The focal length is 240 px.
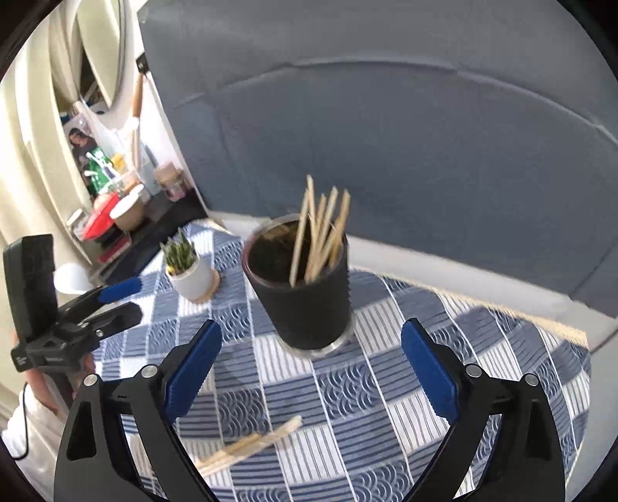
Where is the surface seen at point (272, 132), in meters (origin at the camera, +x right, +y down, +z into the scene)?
(-0.058, -0.202, 0.345)

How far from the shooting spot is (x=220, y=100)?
33.3cm

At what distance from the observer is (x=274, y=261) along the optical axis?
276mm

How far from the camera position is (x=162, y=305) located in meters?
0.404

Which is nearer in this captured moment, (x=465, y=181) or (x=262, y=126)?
(x=465, y=181)

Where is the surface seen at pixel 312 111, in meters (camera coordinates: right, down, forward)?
(0.006, -0.203, 0.287)

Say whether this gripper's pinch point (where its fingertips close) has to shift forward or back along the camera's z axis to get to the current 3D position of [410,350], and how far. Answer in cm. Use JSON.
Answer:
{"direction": "back", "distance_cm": 3.2}

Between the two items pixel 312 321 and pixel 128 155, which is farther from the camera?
pixel 128 155

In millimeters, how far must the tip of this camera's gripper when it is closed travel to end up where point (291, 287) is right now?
71

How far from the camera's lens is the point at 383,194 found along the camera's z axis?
1.116 ft

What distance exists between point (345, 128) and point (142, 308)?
0.505m

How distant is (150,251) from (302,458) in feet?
1.809

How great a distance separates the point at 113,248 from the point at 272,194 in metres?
0.445

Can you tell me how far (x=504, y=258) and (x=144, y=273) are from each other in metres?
0.751

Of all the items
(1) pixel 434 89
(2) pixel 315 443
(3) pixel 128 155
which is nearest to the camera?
(1) pixel 434 89

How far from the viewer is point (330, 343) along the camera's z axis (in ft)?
0.975

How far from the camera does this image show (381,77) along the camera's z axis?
21.2cm

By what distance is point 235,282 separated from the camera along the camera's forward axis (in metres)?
0.416

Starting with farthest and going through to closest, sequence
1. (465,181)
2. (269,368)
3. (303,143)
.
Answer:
(303,143) → (269,368) → (465,181)

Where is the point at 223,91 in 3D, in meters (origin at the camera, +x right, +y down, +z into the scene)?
(-0.144, -0.283, 0.315)

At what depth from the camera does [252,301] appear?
0.386 metres

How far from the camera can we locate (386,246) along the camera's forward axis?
416 mm

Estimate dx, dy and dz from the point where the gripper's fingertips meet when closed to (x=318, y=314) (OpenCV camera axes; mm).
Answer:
(10, 21, 105)

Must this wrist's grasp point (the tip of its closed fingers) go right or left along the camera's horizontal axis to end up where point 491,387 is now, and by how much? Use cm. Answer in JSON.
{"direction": "right", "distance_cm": 6.1}

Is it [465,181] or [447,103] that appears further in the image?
[465,181]

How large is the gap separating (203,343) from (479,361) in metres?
0.340

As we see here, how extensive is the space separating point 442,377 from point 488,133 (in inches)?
11.05
